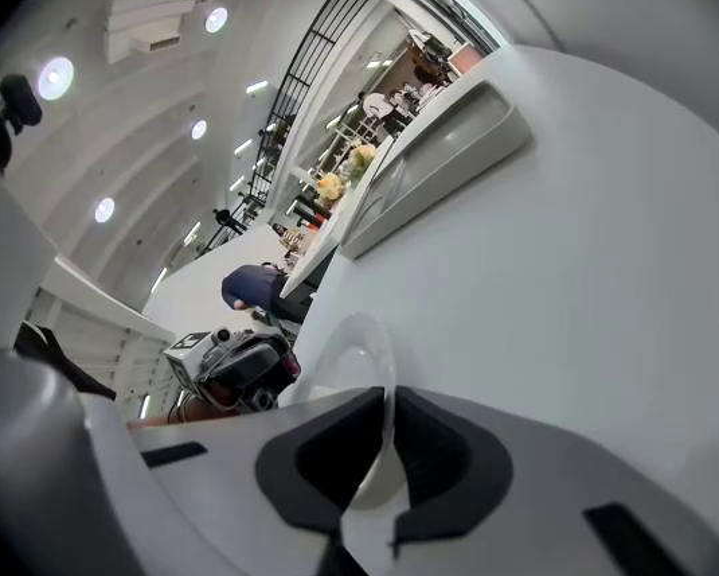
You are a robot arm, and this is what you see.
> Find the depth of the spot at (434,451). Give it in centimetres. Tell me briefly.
That's 6.4 cm.
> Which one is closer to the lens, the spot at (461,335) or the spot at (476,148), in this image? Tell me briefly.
The spot at (461,335) is closer.
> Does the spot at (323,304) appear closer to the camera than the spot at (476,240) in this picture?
no
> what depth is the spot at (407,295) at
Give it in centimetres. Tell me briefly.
It's roughly 16.5 cm from the lens.
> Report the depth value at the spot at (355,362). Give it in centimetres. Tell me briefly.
Depth: 16.7 cm.
